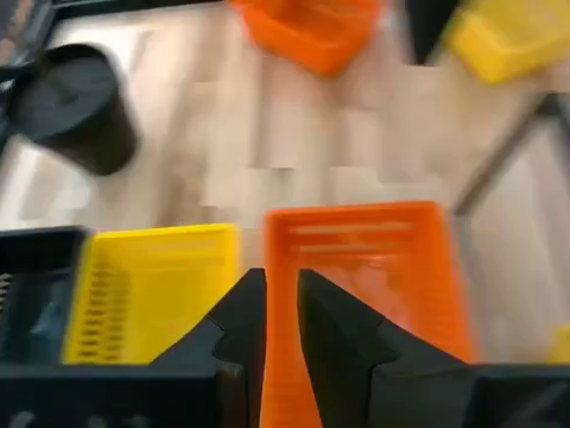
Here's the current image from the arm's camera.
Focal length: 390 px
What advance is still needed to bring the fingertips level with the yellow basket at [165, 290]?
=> 17.5 cm along the approach axis.
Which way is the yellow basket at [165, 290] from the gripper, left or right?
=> Left, as far as I can tell.
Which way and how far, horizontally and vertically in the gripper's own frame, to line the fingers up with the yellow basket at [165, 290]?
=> Shift 7.6 cm to the left and 10.6 cm down.
